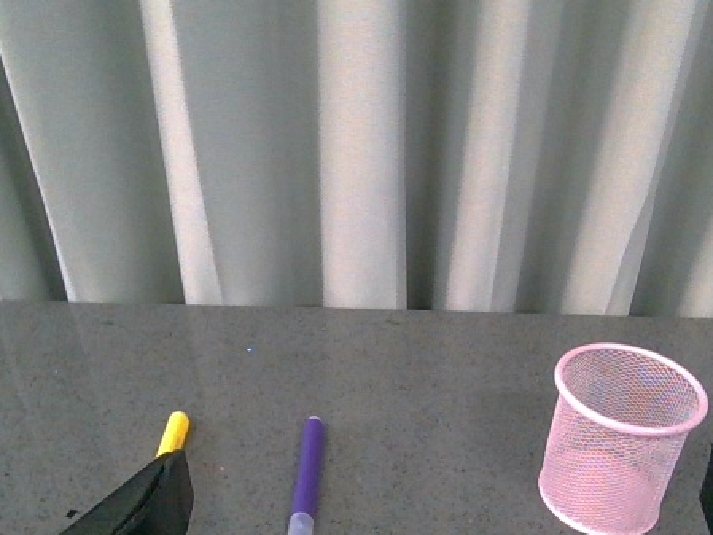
**Question:** Would the pink cup be cut away before the middle if you cropped the photo bit by bit from its right side?
**Answer:** yes

**Question:** To measure how far the pink cup is from the gripper, holding the tape's zero end at the gripper, which way would the tape run as seen from the camera, right or left?
**Answer:** right

